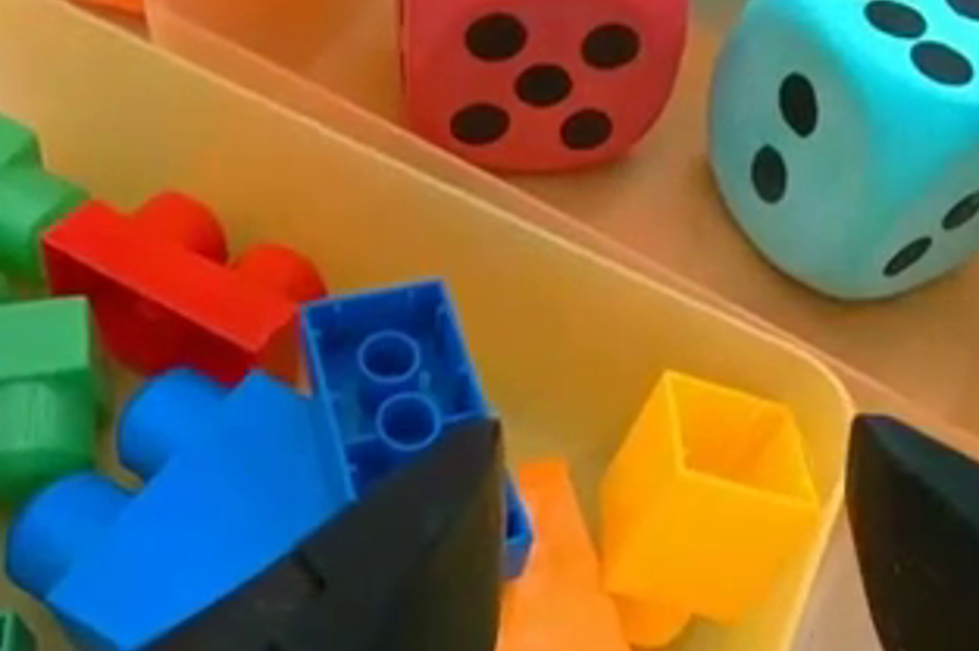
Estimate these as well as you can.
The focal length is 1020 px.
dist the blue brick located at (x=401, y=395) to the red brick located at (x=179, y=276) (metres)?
0.072 m
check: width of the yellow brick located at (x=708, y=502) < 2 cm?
no
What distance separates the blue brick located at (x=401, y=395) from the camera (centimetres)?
21.0 cm
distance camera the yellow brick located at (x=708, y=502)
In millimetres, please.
197 mm
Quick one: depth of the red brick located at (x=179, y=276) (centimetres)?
24.3 cm
